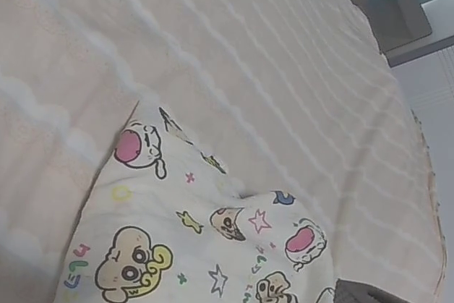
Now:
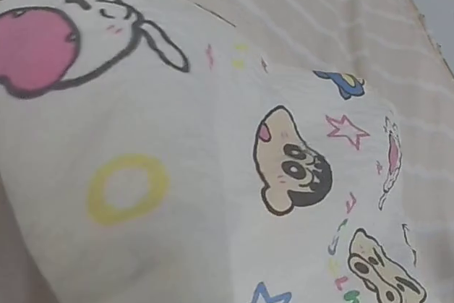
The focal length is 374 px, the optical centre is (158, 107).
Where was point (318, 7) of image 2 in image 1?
[325, 151]
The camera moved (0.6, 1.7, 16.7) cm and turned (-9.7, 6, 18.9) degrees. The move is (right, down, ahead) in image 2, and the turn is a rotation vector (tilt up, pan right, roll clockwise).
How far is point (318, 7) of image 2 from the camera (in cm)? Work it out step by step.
In image 1: (325, 151)
Lens distortion: too large to triangulate
Depth by eye ≈ 44.9 cm
